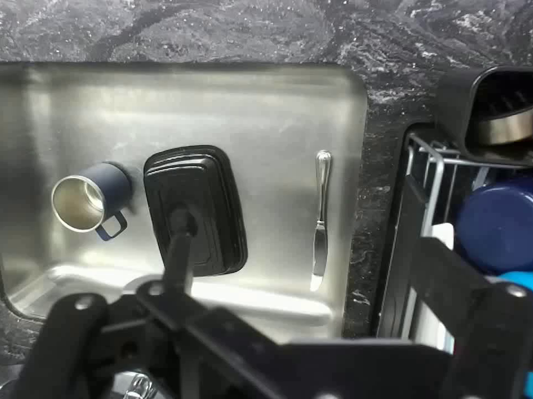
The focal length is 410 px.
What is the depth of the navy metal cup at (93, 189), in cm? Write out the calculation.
True size ≈ 11.8 cm
Edge pixels: (79, 232), (102, 163)
Size in pixels = √((102 − 79)² + (232 − 163)²) = 73 px
Distance = focal length × true size ÷ size in pixels = 410 × 11.8 ÷ 73 = 66.3 cm
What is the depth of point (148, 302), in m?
0.109
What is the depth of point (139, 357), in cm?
11.5
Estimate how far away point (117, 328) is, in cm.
11.0
